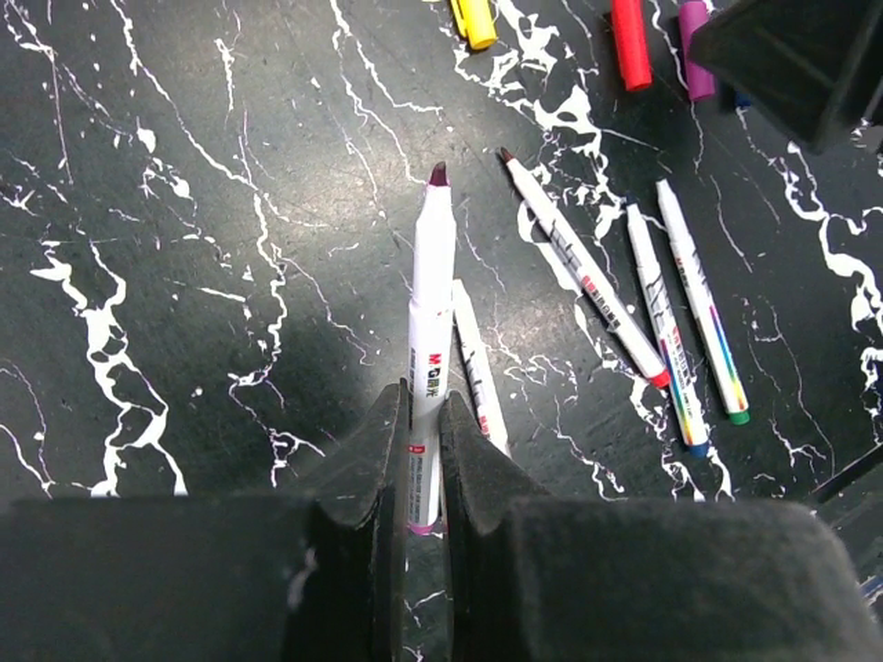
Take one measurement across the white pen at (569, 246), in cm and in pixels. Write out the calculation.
Real span ≈ 13.3 cm
Opposite edges: (504, 149), (664, 387)
Span in pixels = √((664 − 504)² + (387 − 149)²) = 287 px
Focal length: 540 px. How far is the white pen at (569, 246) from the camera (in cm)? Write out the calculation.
Depth = focal length × real span / span in pixels = 540 × 13.3 / 287 = 25.0 cm
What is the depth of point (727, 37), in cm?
21.3
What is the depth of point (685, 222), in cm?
25.4
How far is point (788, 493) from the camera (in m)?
0.290
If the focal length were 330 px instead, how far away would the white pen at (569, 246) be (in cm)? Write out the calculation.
Depth = focal length × real span / span in pixels = 330 × 13.3 / 287 = 15.3 cm
